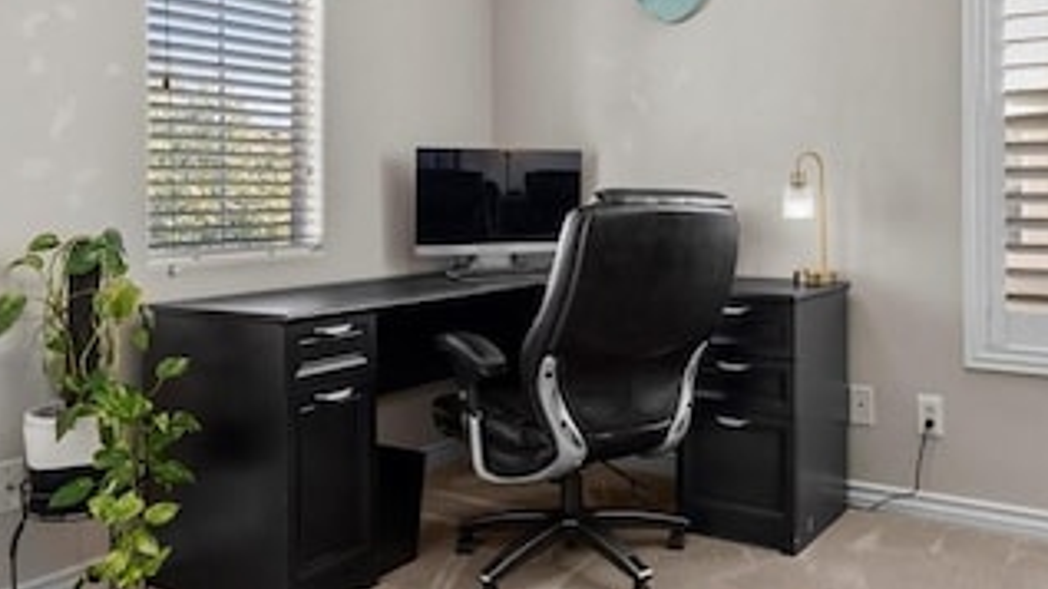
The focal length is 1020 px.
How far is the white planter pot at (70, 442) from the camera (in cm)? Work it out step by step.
Endpoints: (22, 439), (100, 439)
Actual span: about 19.4 cm
Span in pixels = 100 - 22 = 78 px
Distance = focal length * actual span / span in pixels = 1020 * 19.4 / 78 = 253.7 cm
